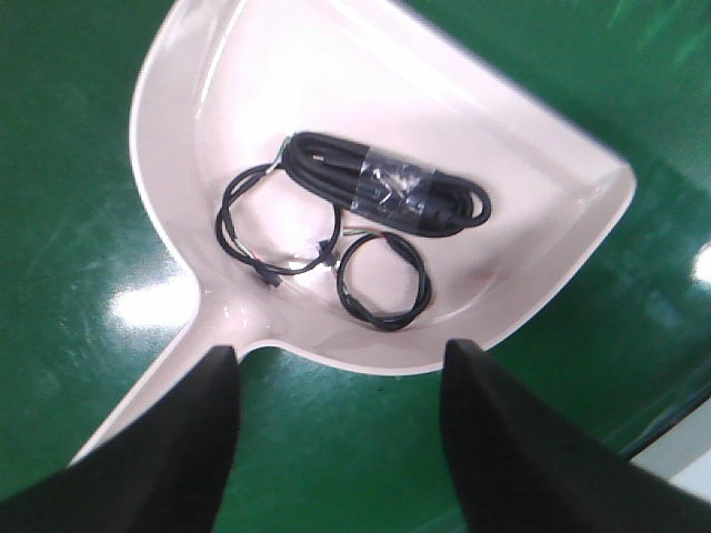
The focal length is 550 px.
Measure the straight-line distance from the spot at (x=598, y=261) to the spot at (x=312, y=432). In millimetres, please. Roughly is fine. They're about 175mm apart.
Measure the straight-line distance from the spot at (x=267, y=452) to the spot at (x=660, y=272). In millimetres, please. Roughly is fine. They're about 226mm apart.
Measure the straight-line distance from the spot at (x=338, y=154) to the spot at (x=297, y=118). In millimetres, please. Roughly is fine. They're about 38mm apart.
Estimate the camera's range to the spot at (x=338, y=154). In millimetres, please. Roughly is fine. Roughly 276mm.
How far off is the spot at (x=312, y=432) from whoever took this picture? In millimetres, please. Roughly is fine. Its depth is about 298mm.
